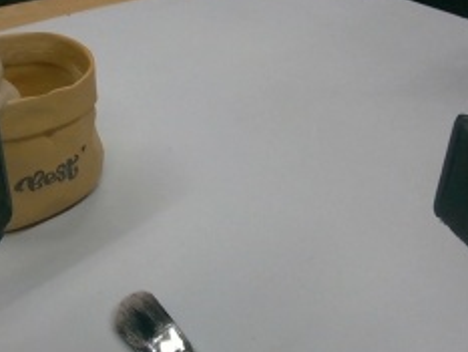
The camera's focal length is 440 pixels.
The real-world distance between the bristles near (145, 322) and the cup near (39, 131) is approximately 0.097 m.
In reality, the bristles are 0.020 m wide.
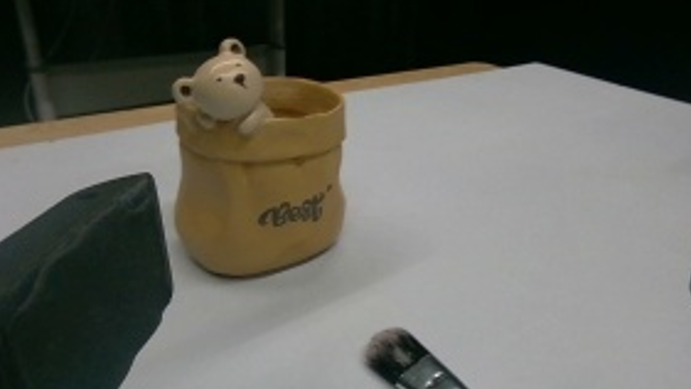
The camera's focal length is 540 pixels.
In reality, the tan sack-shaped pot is 0.072 m wide.
